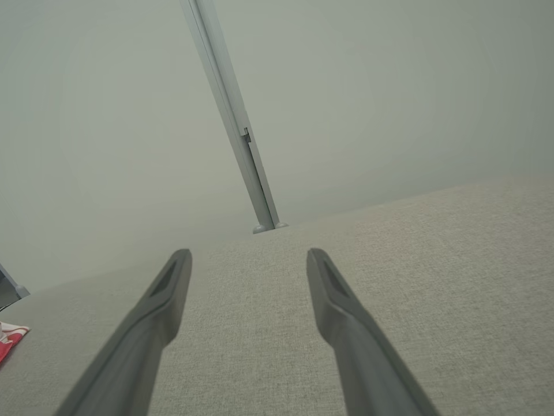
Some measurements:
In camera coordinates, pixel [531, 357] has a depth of 18.8cm.
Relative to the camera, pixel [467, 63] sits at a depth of 61.2cm.
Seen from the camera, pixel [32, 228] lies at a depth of 82.4cm.
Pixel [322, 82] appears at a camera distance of 63.9cm.
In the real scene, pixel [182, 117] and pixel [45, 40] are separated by 35.9cm, point to point.
